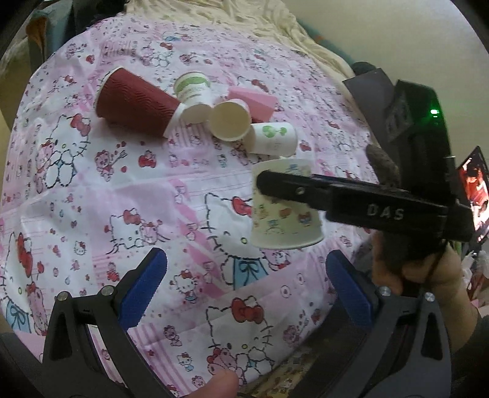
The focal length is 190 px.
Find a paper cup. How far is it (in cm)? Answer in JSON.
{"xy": [265, 138], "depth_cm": 30.1}
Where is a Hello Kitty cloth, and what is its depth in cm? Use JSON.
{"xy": [92, 194], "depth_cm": 17.7}
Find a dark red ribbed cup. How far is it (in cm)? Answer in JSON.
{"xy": [128, 101], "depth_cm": 19.3}
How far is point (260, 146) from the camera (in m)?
0.31
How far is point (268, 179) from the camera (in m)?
0.14
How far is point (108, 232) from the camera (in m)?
0.17
